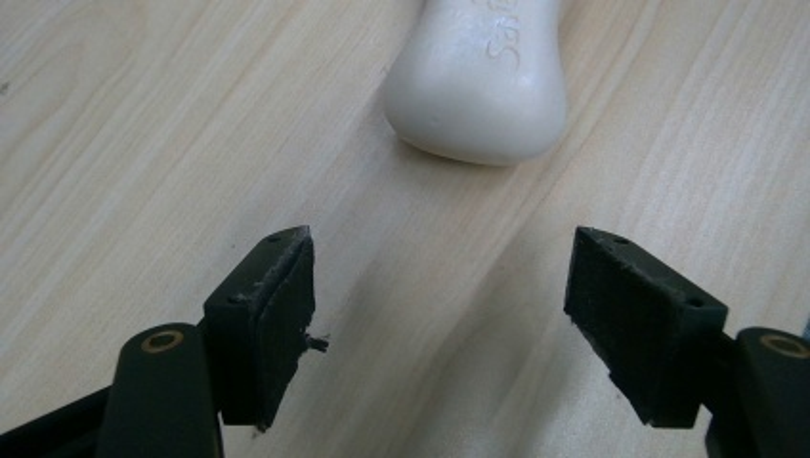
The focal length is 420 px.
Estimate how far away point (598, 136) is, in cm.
13.4
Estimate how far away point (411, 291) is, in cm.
12.6
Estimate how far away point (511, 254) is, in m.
0.127
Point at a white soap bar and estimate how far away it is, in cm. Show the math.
Location: (474, 88)
Endpoints: (384, 83), (562, 83)
Size in pixels = 562 - 384 = 178 px
True size ≈ 4.9 cm
Depth = focal length × true size / size in pixels = 420 × 4.9 / 178 = 11.6 cm
